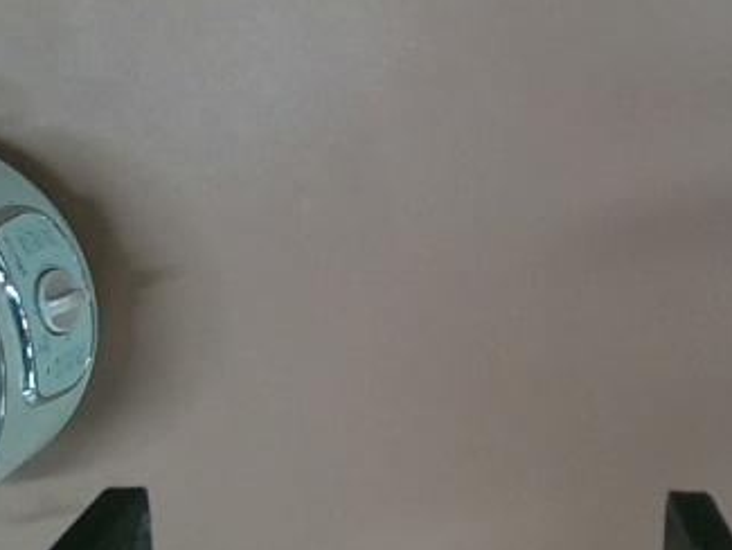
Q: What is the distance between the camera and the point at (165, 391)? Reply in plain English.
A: The estimated depth of the point at (165, 391) from the camera is 656mm.
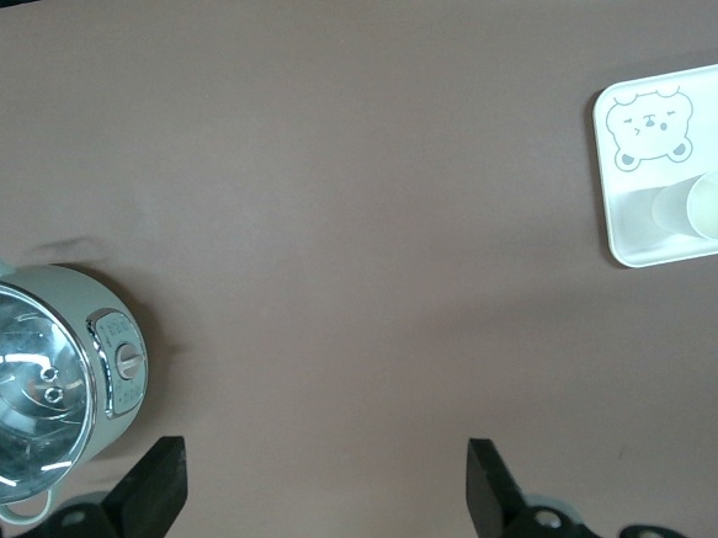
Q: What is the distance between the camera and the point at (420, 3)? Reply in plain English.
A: The estimated depth of the point at (420, 3) from the camera is 575mm.
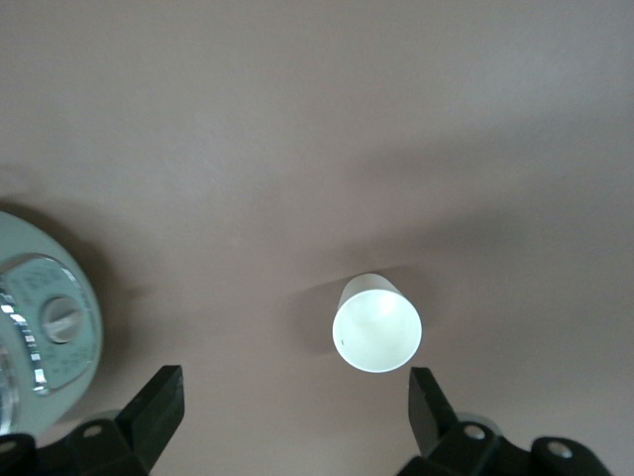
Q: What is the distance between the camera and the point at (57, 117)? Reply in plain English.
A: The estimated depth of the point at (57, 117) from the camera is 376mm.
